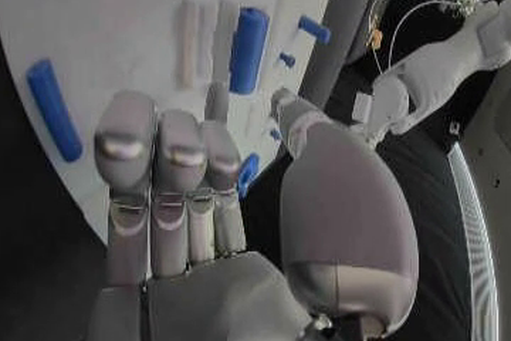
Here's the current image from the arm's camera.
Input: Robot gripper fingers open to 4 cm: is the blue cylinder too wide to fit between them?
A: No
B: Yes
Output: A
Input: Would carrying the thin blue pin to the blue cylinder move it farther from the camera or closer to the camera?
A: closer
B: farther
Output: A
